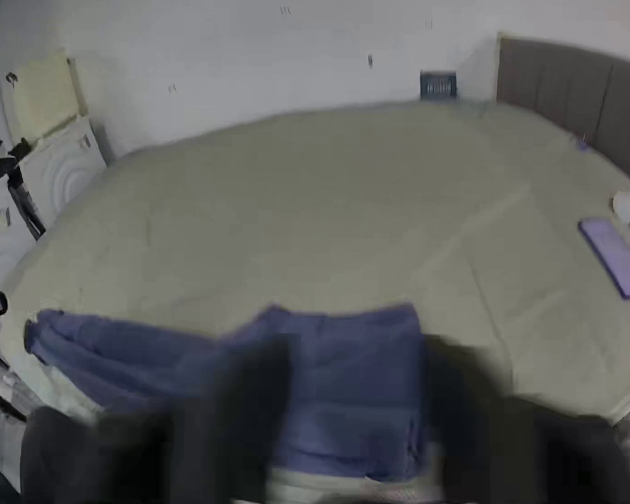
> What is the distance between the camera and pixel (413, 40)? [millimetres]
approximately 771 mm
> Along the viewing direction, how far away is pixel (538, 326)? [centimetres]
approximately 20.4 cm
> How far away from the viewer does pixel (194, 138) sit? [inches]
approximately 42.1 in
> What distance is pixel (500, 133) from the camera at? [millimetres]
approximately 513 mm
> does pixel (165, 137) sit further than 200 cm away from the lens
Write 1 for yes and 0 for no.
0
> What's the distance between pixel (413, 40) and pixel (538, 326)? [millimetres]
approximately 1137 mm
